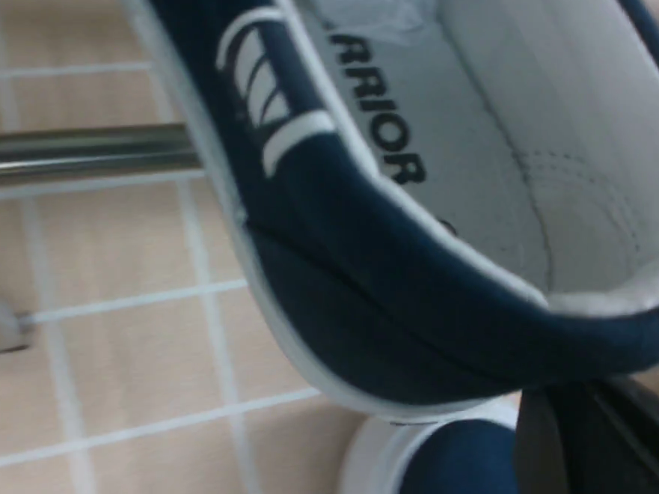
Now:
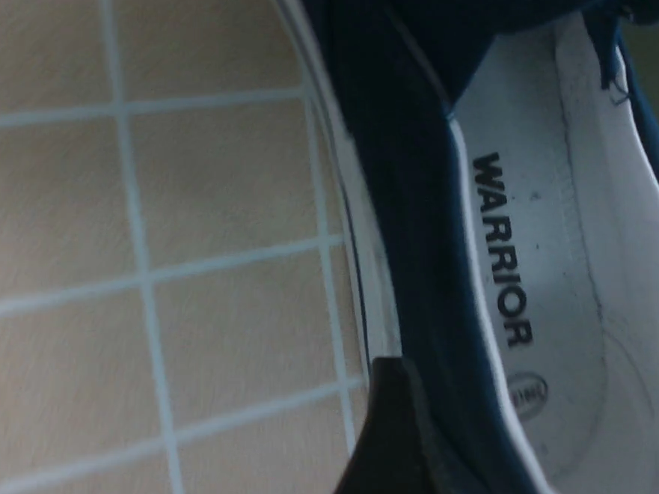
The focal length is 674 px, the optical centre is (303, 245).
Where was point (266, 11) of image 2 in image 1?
out of view
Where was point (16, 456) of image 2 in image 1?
out of view
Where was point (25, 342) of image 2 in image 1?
out of view
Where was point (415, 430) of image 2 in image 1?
on the gripper
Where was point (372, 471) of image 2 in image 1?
on the gripper
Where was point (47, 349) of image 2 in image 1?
out of view
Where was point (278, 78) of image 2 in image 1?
out of view
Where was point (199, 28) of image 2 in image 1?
out of view
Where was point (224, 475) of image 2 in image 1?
out of view
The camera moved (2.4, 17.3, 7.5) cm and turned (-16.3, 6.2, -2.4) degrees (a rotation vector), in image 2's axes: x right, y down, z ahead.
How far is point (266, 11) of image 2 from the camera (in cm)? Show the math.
Match in image 1: out of view, so can't triangulate
Depth ≈ 17.1 cm
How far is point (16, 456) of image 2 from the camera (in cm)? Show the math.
Match in image 1: out of view, so can't triangulate
Depth ≈ 15.3 cm
